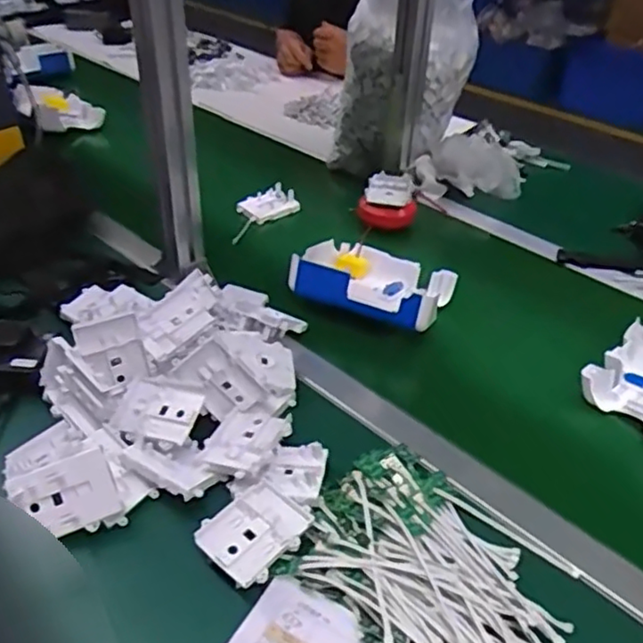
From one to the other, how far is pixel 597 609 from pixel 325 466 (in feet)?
0.818

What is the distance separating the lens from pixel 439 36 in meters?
0.965

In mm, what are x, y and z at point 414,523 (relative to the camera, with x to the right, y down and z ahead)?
(79, 170, 545)

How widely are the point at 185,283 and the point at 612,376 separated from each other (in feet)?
1.622

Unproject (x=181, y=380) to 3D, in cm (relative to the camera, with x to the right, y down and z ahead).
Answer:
(-13.5, 5.7, 62.0)

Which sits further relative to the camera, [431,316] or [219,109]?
[219,109]

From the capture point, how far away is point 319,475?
0.580 metres

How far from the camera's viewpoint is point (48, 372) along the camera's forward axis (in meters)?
0.621

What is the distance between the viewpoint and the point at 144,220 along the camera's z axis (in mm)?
888

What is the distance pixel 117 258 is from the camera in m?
0.865

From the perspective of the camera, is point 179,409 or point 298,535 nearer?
point 298,535

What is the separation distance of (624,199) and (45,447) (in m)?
1.065

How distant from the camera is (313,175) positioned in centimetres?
110.1

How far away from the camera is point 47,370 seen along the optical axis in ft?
2.034

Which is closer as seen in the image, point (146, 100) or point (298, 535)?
point (298, 535)

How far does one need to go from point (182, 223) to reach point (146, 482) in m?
0.356

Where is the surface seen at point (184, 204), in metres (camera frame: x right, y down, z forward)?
(-0.170, -0.146, 0.803)

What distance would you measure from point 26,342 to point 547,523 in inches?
22.14

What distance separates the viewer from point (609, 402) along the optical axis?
0.684 metres

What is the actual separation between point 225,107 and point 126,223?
1.842 ft

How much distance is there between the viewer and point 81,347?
60.6cm

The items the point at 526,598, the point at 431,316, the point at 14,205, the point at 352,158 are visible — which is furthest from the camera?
the point at 352,158

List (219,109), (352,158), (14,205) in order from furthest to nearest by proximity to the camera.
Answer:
(219,109), (352,158), (14,205)
